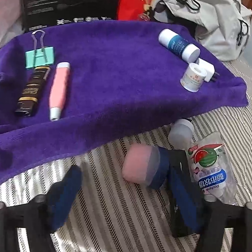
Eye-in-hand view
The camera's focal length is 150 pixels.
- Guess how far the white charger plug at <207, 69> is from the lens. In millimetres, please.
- Roughly 203 mm from the viewpoint.
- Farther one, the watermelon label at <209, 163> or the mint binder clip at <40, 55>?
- My answer is the mint binder clip.
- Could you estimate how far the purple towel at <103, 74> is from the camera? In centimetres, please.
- The camera is 18.9 cm from the purple towel at <103, 74>.
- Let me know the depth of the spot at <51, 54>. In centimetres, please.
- It's 18.0 cm away.
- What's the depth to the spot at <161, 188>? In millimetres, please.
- 126 mm.
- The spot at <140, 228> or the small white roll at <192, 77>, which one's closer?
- Should be the spot at <140, 228>.
